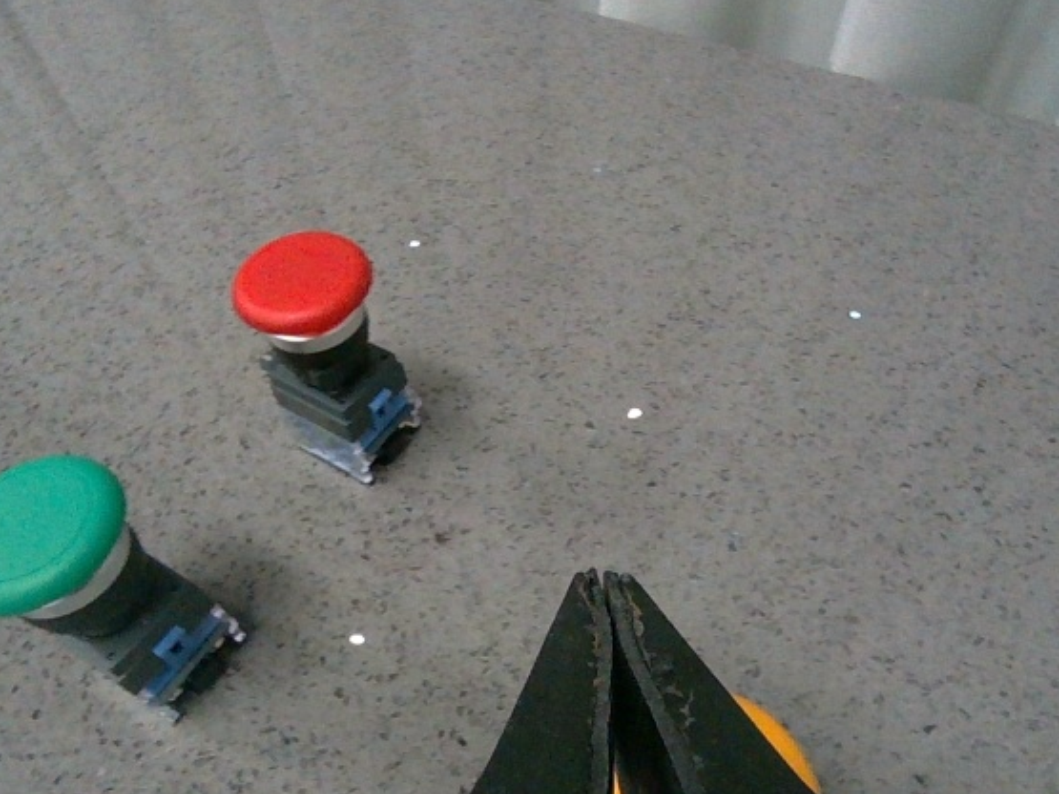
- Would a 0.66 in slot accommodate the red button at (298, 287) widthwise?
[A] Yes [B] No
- B
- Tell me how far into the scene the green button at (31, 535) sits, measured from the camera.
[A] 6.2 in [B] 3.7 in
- A
